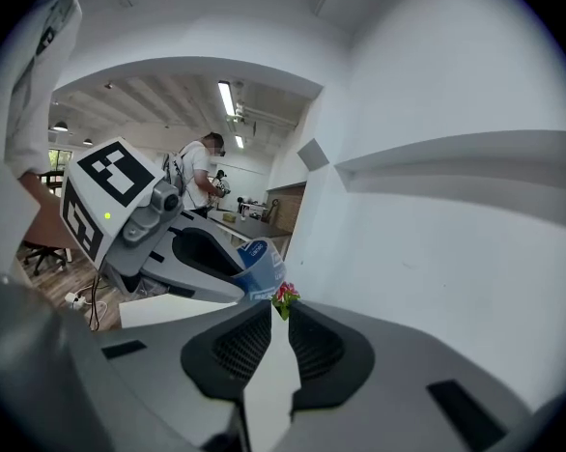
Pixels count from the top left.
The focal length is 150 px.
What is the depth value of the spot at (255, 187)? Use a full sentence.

The spot at (255, 187) sits 5.00 metres from the camera.

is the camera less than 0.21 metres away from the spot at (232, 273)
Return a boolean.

true

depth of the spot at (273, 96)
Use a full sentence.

Relative to the camera, the spot at (273, 96) sits at a depth of 2.25 metres.

